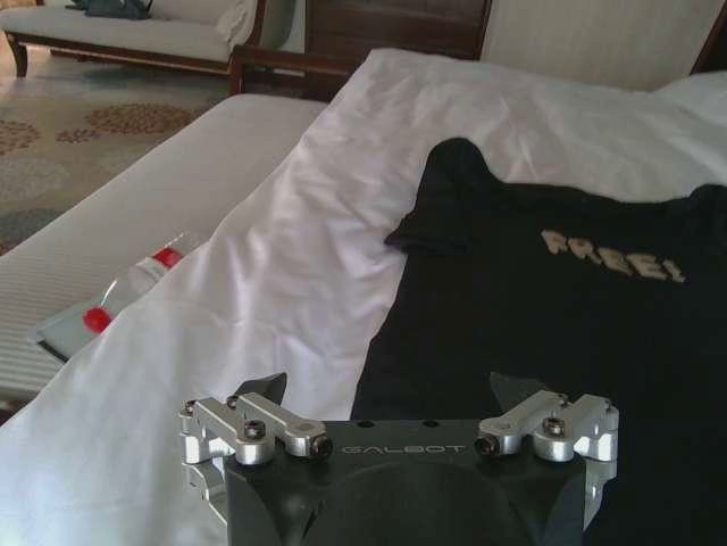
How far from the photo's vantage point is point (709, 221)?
2.062ft

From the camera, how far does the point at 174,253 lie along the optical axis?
0.653 m

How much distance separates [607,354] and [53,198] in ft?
6.614

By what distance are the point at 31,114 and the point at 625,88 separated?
3.824 m

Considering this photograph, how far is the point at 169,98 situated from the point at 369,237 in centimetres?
293.2

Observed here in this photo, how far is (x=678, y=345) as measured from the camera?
412 millimetres

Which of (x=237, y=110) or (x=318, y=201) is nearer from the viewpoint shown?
(x=318, y=201)

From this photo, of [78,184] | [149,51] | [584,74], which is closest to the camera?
[78,184]

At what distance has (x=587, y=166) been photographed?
80.5 cm

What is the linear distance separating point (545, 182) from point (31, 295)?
31.68 inches

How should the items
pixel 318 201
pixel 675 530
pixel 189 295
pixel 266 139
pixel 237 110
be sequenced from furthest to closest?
pixel 237 110 → pixel 266 139 → pixel 318 201 → pixel 189 295 → pixel 675 530

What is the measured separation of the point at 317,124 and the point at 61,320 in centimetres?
62.1

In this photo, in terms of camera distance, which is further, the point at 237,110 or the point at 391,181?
the point at 237,110

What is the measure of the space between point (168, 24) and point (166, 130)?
1048 mm

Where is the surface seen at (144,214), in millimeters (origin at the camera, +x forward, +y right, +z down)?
(877, -435, -127)

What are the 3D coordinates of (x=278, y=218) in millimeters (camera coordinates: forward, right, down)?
(545, -105, -73)

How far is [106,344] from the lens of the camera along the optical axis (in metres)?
0.350

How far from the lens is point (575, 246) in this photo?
1.784 ft

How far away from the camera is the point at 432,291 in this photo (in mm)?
452

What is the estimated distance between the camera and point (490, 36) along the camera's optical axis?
3150 millimetres

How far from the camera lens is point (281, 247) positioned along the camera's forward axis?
47.1 centimetres

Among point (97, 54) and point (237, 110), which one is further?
point (97, 54)

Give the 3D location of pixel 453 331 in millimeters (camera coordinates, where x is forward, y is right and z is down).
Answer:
(404, 80, 48)
